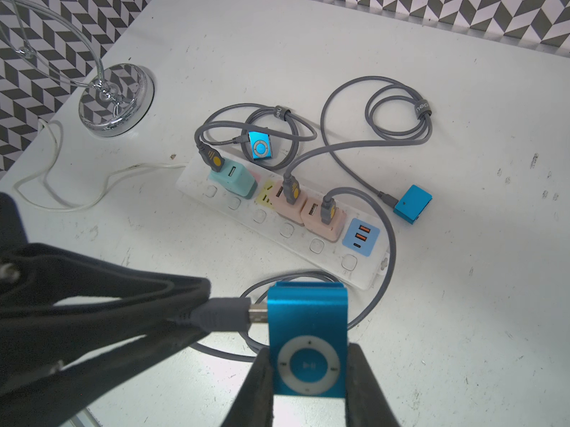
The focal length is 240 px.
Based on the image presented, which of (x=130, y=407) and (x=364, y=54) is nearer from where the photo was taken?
(x=130, y=407)

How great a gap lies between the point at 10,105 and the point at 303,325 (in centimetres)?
69.9

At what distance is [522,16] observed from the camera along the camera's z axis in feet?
1.04

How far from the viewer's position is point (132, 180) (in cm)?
41.7

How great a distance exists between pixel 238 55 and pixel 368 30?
24.3 centimetres

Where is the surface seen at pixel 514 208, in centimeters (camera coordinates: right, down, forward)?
(28.0, -0.6, 28.4)

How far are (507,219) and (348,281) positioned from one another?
206mm

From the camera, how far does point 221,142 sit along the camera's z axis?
1.282 feet

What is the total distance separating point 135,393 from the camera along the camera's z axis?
29.6 cm

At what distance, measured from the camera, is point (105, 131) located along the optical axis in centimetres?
46.3

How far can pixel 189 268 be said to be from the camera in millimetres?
338

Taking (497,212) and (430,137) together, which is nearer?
(497,212)

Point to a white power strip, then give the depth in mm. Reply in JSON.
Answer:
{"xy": [366, 281], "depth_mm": 270}

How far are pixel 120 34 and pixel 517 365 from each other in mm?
878

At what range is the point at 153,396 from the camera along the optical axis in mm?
290

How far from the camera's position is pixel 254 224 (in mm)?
316

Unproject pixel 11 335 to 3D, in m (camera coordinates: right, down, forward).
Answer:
(-0.071, 0.030, 0.064)

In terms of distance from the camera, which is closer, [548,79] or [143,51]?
[548,79]
